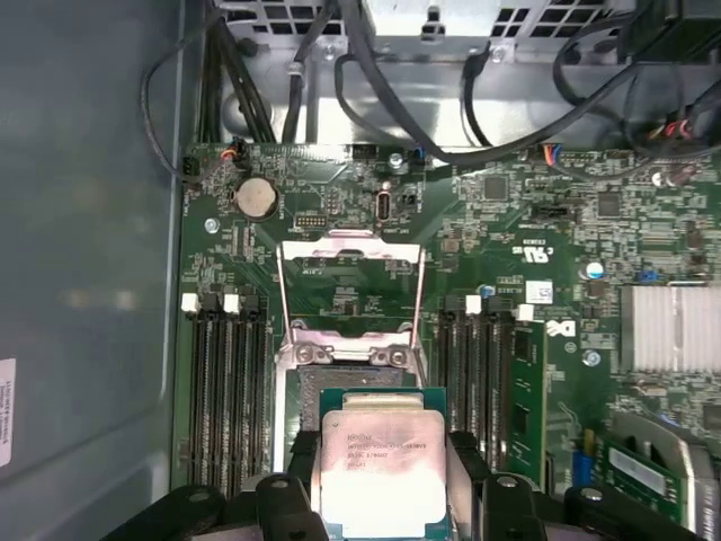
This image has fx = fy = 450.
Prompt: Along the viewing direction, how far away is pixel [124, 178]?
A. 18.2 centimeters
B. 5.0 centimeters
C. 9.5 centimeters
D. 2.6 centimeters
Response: A

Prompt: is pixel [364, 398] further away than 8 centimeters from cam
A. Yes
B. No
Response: A

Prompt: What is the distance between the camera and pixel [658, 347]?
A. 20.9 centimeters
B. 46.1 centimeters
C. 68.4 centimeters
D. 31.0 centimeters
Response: A

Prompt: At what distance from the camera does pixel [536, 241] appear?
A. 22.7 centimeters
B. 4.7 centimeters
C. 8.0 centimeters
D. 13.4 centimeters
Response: A

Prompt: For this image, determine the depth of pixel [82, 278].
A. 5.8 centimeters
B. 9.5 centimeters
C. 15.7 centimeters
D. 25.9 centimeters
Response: C

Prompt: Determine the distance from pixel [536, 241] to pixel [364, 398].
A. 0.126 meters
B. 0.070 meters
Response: A

